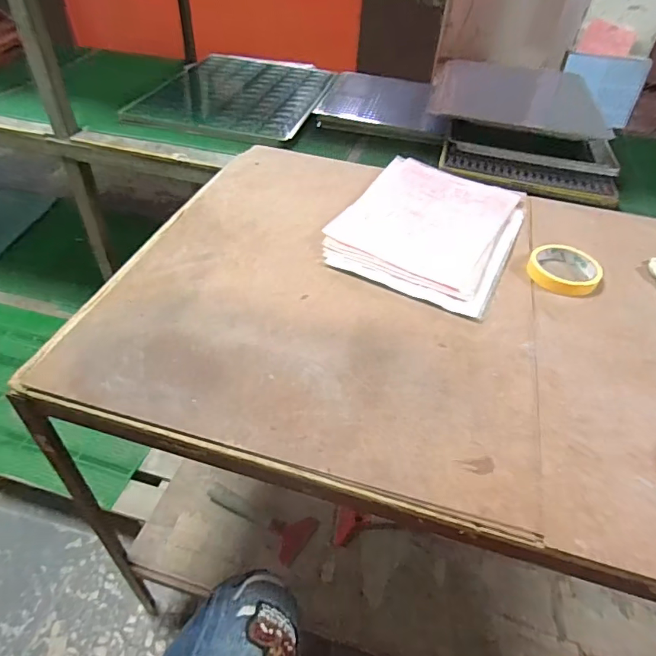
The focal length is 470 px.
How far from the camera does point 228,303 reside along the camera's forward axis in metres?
0.59

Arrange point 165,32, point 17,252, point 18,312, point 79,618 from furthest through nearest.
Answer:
point 165,32, point 17,252, point 18,312, point 79,618

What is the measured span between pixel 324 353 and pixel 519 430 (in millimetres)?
224

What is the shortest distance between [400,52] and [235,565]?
2.11 m

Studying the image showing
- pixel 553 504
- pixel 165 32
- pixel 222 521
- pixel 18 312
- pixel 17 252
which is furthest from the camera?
pixel 165 32

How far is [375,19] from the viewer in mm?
2012

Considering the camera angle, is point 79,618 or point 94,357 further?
point 79,618

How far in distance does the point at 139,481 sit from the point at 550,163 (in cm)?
113.5

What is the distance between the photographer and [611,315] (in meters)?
0.62

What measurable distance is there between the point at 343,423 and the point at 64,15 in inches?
99.93

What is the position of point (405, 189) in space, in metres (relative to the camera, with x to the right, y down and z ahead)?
(0.132, -0.234, 0.797)

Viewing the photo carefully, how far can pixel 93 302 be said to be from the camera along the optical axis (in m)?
0.58

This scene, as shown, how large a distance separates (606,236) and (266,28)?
6.296 ft

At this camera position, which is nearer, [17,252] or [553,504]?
[553,504]

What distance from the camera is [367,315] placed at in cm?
59.5

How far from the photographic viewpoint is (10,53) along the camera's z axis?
1.37 meters

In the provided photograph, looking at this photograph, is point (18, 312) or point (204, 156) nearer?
point (204, 156)

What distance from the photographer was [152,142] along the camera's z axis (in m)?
1.02

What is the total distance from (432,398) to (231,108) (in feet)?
2.98

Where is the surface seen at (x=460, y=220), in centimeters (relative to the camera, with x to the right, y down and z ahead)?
(20.7, -16.8, 73.6)

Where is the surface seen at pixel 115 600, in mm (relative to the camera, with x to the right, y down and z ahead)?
(-467, 600, 1034)

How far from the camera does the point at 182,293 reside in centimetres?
60.2

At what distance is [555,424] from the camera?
1.613ft
